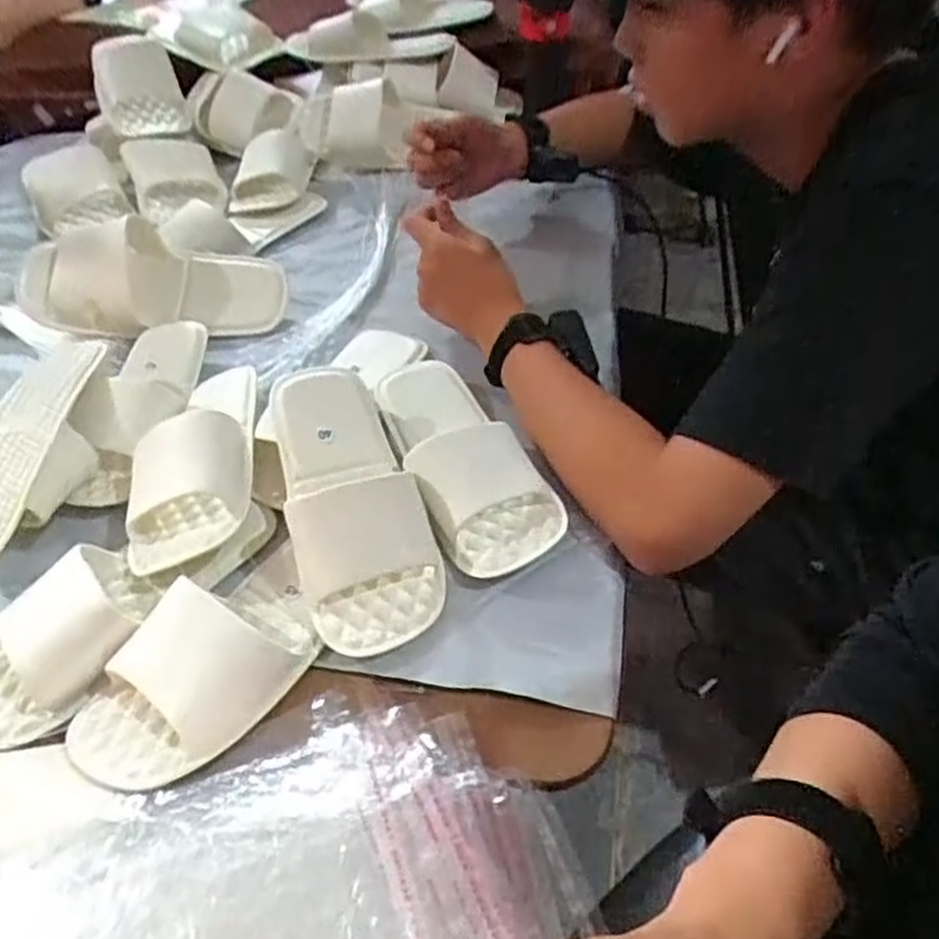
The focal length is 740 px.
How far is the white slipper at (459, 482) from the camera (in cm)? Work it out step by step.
Opposite edges: (399, 369), (528, 564)
Actual span across the line of sight ≈ 19.3 cm
Apparent span = √((528 - 399)² + (564 - 369)²) = 234 px
Distance from the camera = focal length · actual span / apparent span = 740 · 19.3 / 234 = 61.0 cm
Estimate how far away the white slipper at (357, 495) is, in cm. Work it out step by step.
Opposite edges: (301, 370), (397, 647)
Actual span across the line of sight ≈ 21.7 cm
Apparent span = √((397 - 301)² + (647 - 370)²) = 293 px
Distance from the camera = focal length · actual span / apparent span = 740 · 21.7 / 293 = 54.8 cm
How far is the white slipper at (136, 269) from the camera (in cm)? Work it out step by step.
Opposite edges: (18, 276), (286, 276)
Actual span across the line of sight ≈ 27.5 cm
Apparent span = 286 - 18 = 268 px
Distance from the camera = focal length · actual span / apparent span = 740 · 27.5 / 268 = 75.9 cm
